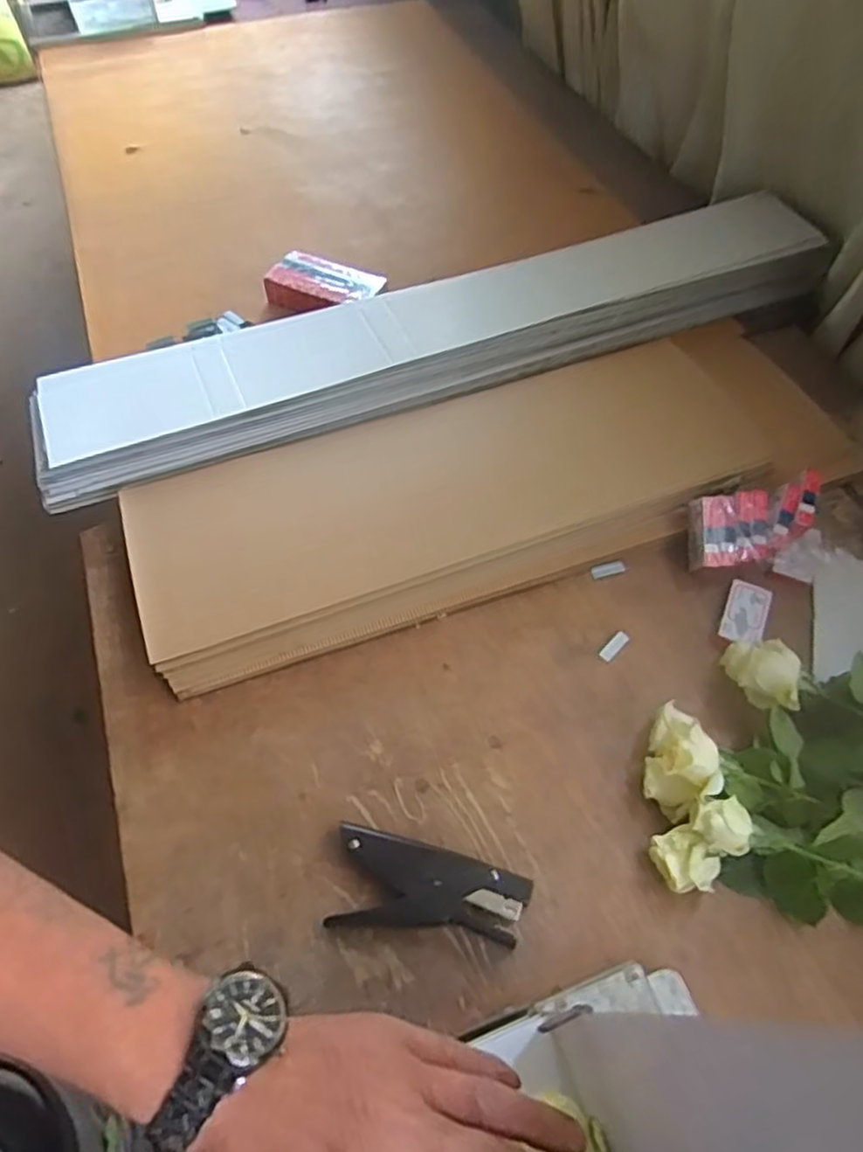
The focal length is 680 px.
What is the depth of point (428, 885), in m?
0.505
